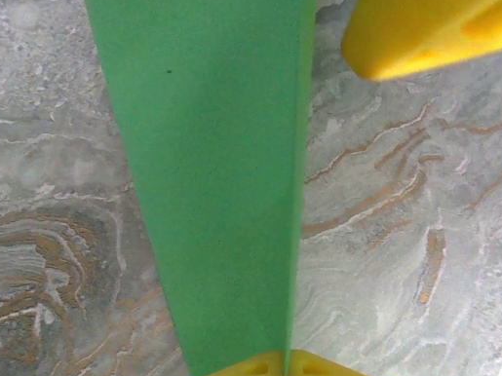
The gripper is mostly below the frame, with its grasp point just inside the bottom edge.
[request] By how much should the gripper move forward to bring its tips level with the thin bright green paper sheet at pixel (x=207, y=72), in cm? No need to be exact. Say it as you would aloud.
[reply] Seven centimetres
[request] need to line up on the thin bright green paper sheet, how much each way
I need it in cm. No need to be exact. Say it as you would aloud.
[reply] Left three centimetres, up six centimetres
